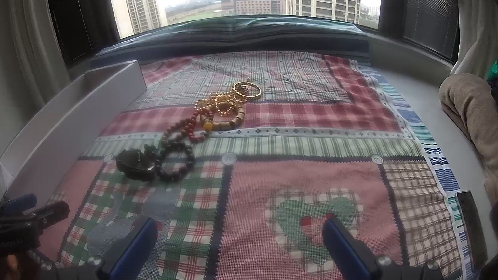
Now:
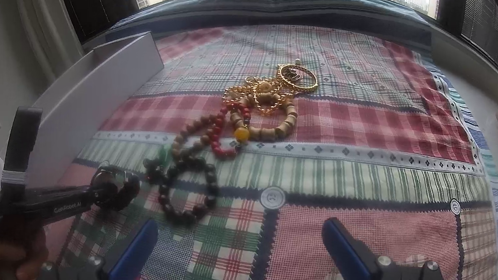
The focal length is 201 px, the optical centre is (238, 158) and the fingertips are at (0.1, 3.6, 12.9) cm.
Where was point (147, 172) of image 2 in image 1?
[145, 154]
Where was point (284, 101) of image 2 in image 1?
[236, 105]
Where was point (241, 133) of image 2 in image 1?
[207, 125]
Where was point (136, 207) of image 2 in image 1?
[138, 177]
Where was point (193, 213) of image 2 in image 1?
[179, 172]
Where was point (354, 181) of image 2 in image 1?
[283, 146]
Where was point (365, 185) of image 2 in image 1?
[291, 148]
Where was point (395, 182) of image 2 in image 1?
[315, 145]
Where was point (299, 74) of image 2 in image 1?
[248, 88]
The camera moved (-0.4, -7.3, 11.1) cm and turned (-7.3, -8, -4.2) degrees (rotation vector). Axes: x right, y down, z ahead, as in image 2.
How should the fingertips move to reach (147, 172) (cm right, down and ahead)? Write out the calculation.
In image 1: (145, 154)
Lens distortion: small
With the camera's turn undone = (145, 154) rotated by (7.3, 8, 4.2) degrees = (178, 123)
Shift in y = 123 - 172 = -49 px
Pixels from centre = 123 - 158 = -35 px
Depth = (focal length * move down - pixels from centre * move ahead) / shift = (201 * (-7.3) - (-35) * 11.1) / (-49) = (-1467.3 - (-388.5)) / (-49) = -1078.8 / (-49) = 22.0 cm
Right of the camera: about -10.8 cm
Down from the camera: about 1.6 cm
Offset = (right, down, depth) - fingertips = (-10.8, 1.6, 22.0) - (0.1, 3.6, 12.9) = (-10.9, -2.0, 9.1) cm
Between the fingers? no
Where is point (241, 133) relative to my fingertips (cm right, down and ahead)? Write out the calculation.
In image 1: (207, 125)
Lens distortion: small
With the camera's turn undone = (207, 125) rotated by (7.3, 8, 4.2) degrees = (238, 97)
Shift in y = 97 - 133 = -36 px
Pixels from centre = 97 - 158 = -61 px
Depth = (focal length * move down - pixels from centre * move ahead) / shift = (201 * (-7.3) - (-61) * 11.1) / (-36) = (-1467.3 - (-677.1)) / (-36) = -790.2 / (-36) = 22.0 cm
Right of the camera = (x - centre x) * depth / focal length = (241 - 238) * 22.0 / 201 = 0.3 cm
Down from the camera = (y - centre y) * depth / focal length = (133 - 158) * 22.0 / 201 = -2.7 cm
Offset = (right, down, depth) - fingertips = (0.3, -2.7, 22.0) - (0.1, 3.6, 12.9) = (0.2, -6.3, 9.1) cm
Between the fingers? no
